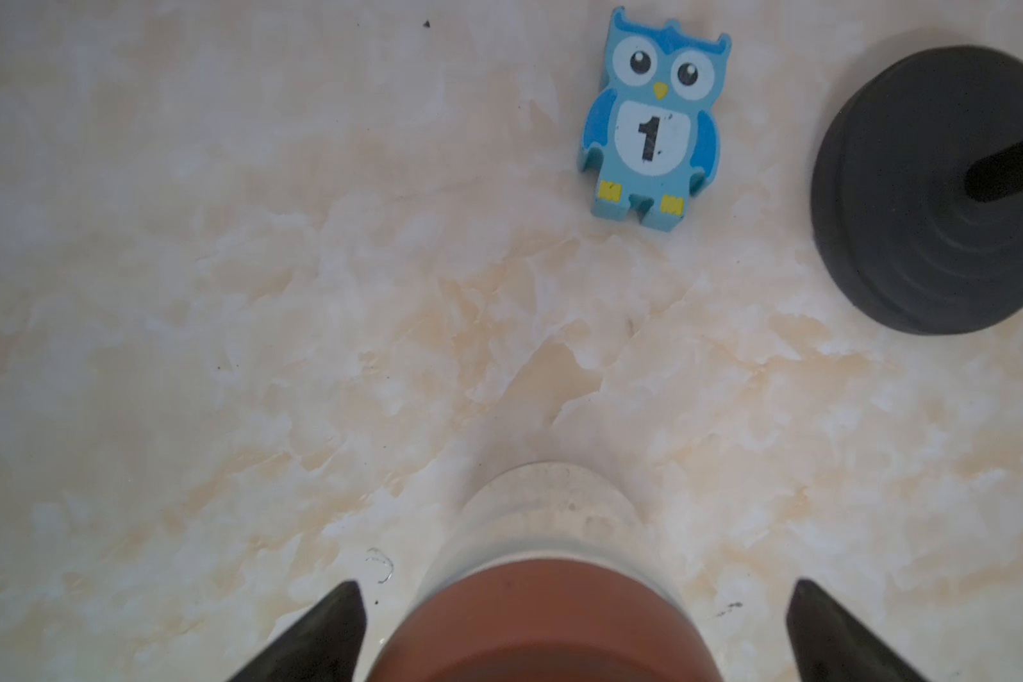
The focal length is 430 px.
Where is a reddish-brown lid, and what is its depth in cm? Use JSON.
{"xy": [545, 666], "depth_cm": 7.0}
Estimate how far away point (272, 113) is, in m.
0.17
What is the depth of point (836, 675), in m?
0.08
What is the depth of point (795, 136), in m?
0.19
